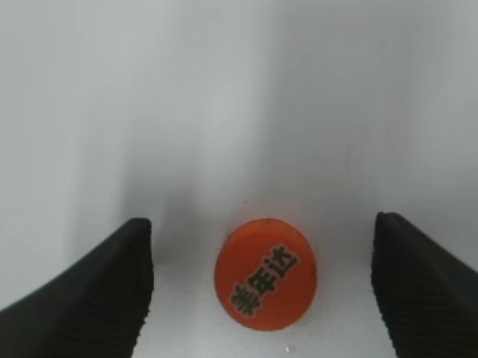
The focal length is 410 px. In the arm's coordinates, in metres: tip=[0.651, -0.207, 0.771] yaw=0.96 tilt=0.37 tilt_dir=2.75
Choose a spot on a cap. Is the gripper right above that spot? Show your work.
Cap: at (265, 274)
Going straight down, the gripper lands at: (265, 248)
Offset right in the image ≈ 0.001 m
Offset up in the image ≈ -0.004 m
Image right, in the arm's axes = (cos(yaw), sin(yaw)) = (cos(0.96), sin(0.96)) = (0.574, 0.819)
Image up, in the arm's axes = (-sin(yaw), cos(yaw)) = (-0.819, 0.574)
Move = offset right · image right + offset up · image up = 0.001 · (0.574, 0.819) + (-0.004) · (-0.819, 0.574) = (0.004, -0.001) m
Goal = tip + move = (0.651, -0.207) + (0.004, -0.001) = (0.655, -0.208) m
Length of the move = √(0.004² + (-0.001)²) = 0.004 m
Lined up (within 0.02 m)? 0.004 < 0.02, so yes
